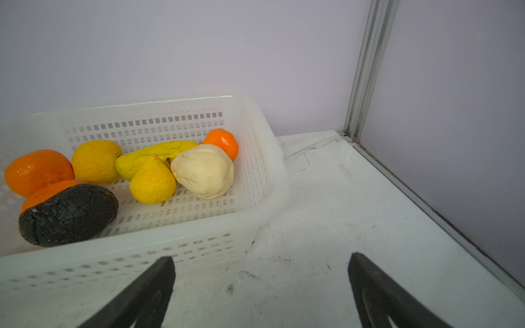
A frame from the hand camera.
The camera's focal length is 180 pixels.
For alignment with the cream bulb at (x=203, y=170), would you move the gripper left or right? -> Left.
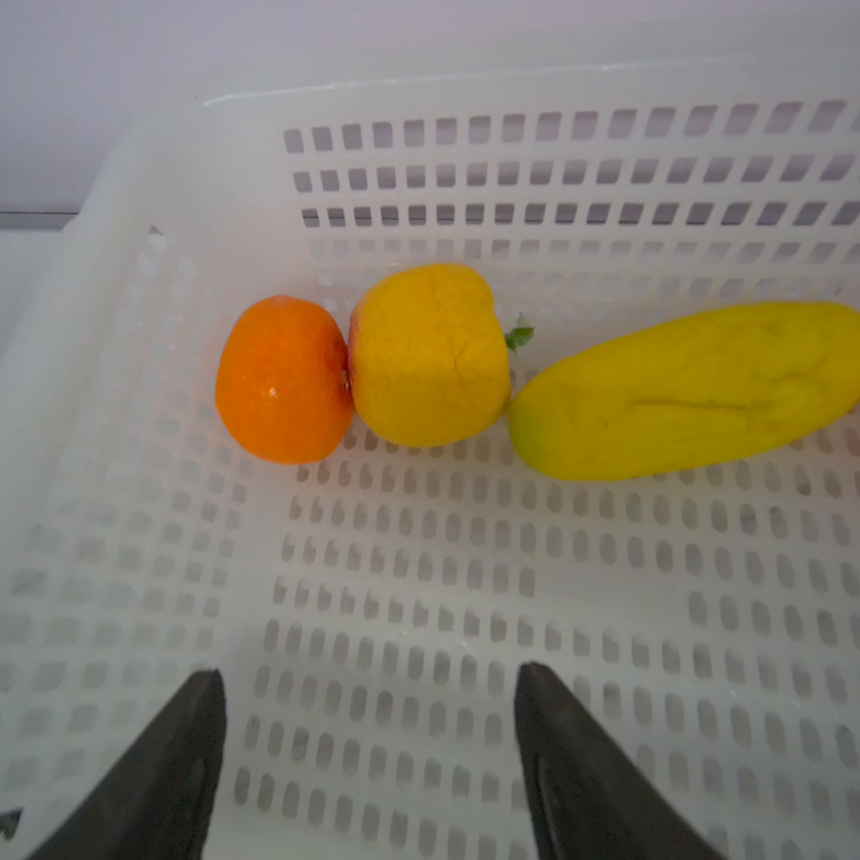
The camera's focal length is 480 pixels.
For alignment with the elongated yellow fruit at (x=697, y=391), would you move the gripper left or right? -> Right.
